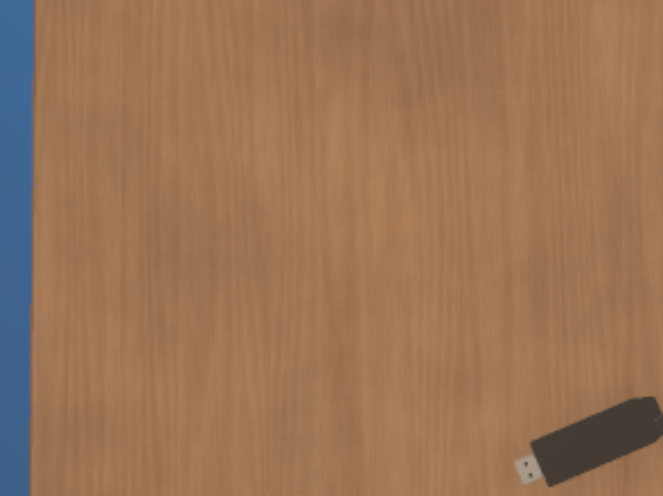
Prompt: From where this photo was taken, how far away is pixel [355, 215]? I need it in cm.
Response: 29.0 centimetres.

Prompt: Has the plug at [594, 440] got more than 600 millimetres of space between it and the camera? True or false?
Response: False.

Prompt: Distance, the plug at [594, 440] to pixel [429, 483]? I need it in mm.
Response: 54 millimetres.

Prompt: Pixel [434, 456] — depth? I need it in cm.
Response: 26.9 centimetres.

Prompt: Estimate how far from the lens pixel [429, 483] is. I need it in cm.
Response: 26.8 centimetres.

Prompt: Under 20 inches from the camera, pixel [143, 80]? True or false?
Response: True.

